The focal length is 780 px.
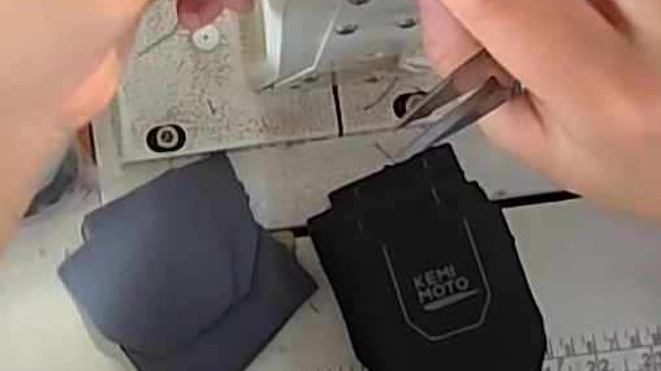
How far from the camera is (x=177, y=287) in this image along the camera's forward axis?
0.339m

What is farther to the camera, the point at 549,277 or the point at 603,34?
the point at 549,277

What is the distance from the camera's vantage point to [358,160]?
36.1 centimetres

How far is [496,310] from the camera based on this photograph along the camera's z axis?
0.313 metres

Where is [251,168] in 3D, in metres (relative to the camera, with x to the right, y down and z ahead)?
(-0.036, -0.008, 0.359)

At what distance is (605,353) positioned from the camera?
35.4cm

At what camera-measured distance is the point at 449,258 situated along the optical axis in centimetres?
31.4

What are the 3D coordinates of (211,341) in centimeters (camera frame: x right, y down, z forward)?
(-5.2, 6.8, 33.6)

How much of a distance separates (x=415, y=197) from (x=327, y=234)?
0.041 m

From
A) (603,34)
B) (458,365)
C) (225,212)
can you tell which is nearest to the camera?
(603,34)

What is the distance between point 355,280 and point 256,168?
0.242 feet

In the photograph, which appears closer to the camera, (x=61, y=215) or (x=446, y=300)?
(x=446, y=300)

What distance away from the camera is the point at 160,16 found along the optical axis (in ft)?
1.154

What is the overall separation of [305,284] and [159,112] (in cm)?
10.1

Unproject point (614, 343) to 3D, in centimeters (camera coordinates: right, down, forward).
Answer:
(12.8, 7.1, 35.4)

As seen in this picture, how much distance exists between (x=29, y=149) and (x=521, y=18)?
0.418 ft

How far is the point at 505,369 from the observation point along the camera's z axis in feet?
1.019

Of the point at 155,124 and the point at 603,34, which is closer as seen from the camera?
the point at 603,34

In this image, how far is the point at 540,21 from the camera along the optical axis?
158mm

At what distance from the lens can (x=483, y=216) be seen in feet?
1.037

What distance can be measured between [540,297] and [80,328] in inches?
8.15

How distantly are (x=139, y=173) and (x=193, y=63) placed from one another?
56 mm

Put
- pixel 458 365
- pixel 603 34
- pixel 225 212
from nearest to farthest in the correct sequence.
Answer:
pixel 603 34, pixel 458 365, pixel 225 212
